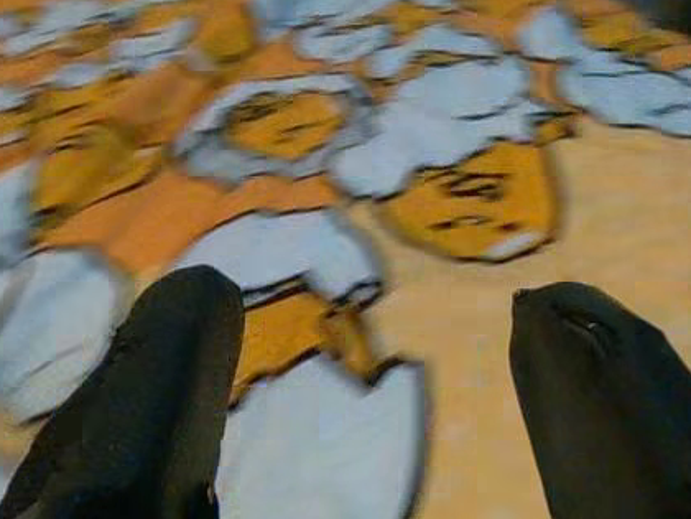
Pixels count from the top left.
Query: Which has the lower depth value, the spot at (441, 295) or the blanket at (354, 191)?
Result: spot at (441, 295)
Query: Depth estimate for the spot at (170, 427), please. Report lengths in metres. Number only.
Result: 0.066
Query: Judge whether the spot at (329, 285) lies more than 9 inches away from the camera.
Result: yes
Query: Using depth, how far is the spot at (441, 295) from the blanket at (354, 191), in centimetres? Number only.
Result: 12.2
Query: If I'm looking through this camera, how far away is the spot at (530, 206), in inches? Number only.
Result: 16.7
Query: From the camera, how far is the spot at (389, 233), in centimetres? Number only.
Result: 42.0
